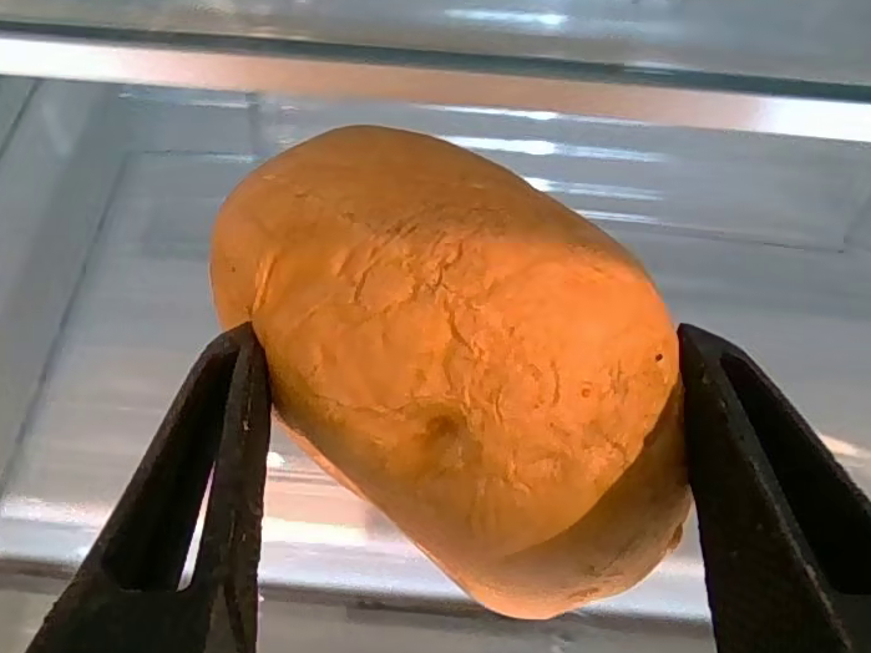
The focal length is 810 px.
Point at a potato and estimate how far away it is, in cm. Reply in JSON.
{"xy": [462, 324], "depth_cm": 10.3}
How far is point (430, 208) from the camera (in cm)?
11.3
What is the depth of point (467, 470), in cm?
10.3
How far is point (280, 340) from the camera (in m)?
0.11
